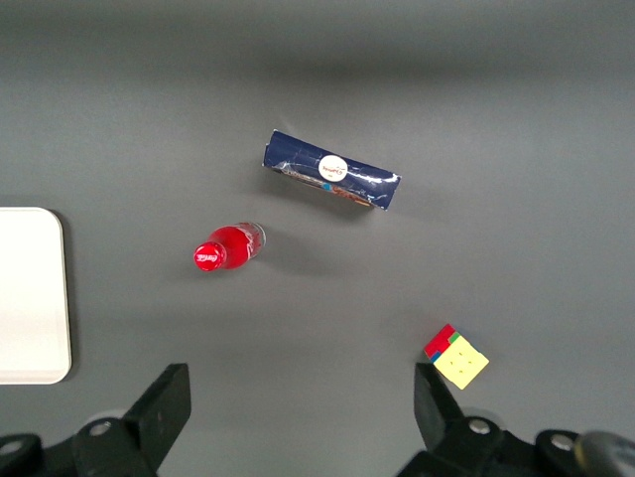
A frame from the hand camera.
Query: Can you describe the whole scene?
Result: A small red bottle, a dark blue box and a colourful puzzle cube lie spread out on a plain grey surface. Part of a pale tray shows at the left edge. Two black gripper fingers reach in from the bottom corners.
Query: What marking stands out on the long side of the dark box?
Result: A white circle with writing
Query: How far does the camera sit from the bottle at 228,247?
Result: 42.2 centimeters.
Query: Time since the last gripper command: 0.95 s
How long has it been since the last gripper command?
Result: 0.95 s
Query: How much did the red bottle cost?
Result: I can't tell its price from the photo.
